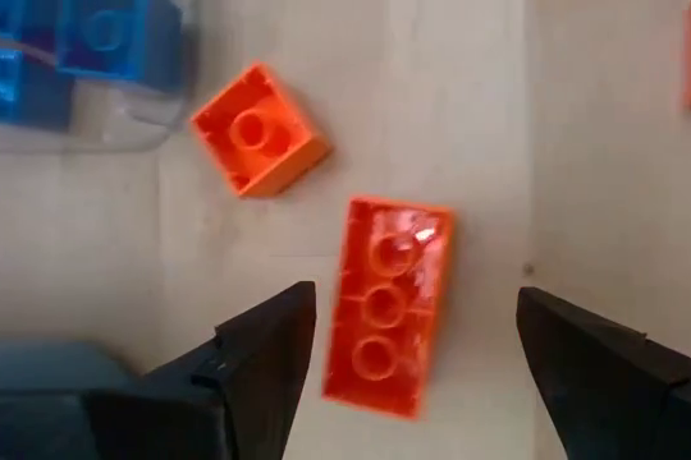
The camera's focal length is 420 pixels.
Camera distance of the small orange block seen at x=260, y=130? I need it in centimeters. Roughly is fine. It's 14 centimeters away.
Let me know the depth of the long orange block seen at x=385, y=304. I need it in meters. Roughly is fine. Estimated at 0.13 meters.
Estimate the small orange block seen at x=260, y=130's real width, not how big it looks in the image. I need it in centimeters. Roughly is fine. 3 centimeters, roughly.
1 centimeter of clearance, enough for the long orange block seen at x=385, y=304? no
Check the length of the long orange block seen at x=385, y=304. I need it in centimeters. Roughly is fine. Looks like 7 centimeters.
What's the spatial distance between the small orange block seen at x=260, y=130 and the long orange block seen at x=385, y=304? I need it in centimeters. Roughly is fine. They're about 7 centimeters apart.
